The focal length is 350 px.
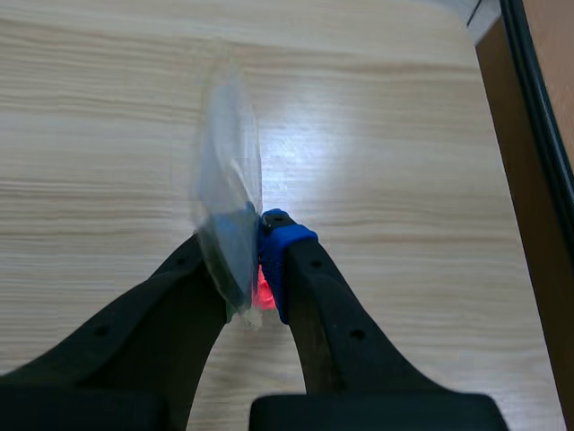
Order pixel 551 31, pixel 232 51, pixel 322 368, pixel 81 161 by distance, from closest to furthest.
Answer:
pixel 322 368 → pixel 81 161 → pixel 232 51 → pixel 551 31

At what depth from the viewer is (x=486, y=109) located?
0.307 meters

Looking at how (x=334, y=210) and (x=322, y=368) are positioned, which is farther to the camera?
(x=334, y=210)

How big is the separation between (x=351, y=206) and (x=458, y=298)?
99 millimetres

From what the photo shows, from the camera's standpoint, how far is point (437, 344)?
0.231 m

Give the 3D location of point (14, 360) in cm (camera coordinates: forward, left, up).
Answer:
(18.9, 15.2, -8.0)

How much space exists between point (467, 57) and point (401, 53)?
6.7cm

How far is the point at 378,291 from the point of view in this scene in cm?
23.8

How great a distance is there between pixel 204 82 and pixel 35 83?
0.117 meters

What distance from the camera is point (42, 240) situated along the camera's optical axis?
0.212m

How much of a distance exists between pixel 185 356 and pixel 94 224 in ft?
0.546

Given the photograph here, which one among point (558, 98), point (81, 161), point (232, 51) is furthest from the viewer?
point (558, 98)

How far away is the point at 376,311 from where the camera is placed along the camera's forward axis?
23.3 cm

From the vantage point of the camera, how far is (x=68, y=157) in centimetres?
23.2

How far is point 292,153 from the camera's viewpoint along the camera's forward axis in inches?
10.29

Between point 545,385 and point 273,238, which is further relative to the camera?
point 545,385

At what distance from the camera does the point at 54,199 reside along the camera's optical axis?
0.726 ft

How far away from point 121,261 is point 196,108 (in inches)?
4.80

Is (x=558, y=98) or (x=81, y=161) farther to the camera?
(x=558, y=98)

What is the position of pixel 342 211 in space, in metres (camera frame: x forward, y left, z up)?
(0.253, -0.036, 0.001)

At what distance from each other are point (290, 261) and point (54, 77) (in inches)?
9.93

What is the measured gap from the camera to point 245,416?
20.0 centimetres

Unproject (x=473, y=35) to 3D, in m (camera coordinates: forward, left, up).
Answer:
(0.337, -0.177, 0.173)
